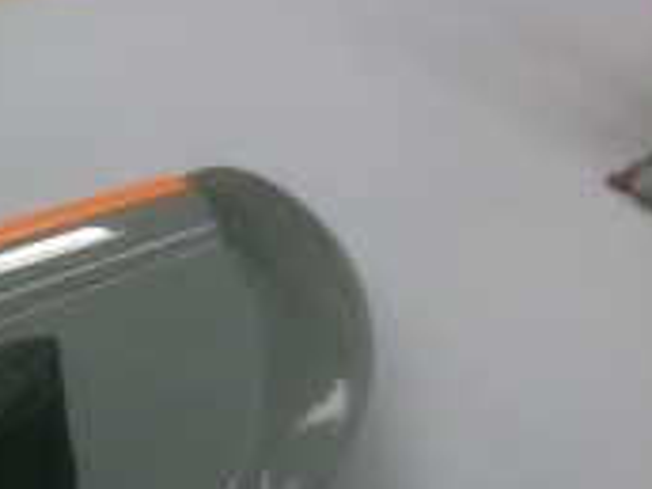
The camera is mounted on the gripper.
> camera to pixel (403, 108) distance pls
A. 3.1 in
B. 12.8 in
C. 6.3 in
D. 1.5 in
B
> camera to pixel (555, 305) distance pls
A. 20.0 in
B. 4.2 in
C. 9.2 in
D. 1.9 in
C
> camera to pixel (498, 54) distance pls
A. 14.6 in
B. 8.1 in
A
